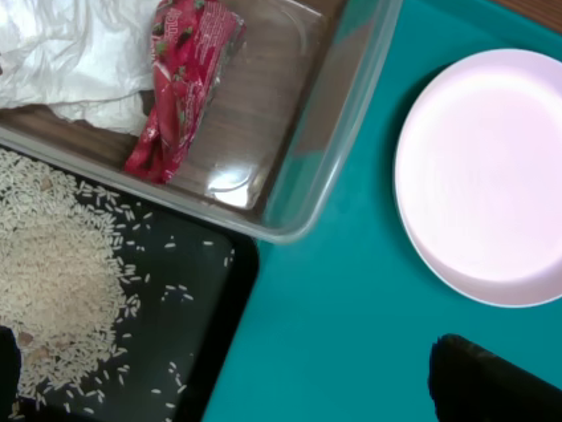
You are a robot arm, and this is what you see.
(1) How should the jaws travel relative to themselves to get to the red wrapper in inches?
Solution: left 0.7 in; up 1.9 in; forward 8.2 in
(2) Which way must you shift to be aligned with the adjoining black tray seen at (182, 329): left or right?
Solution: left
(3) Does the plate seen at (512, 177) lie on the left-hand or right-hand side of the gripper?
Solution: right
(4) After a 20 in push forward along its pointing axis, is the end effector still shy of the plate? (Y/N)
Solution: N
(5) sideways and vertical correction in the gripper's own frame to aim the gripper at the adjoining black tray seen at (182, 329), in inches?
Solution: left 1.2 in; down 5.6 in
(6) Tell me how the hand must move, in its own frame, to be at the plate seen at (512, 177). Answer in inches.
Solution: right 8.6 in; down 2.2 in; forward 9.1 in
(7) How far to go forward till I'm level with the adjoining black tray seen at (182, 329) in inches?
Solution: around 6.2 in
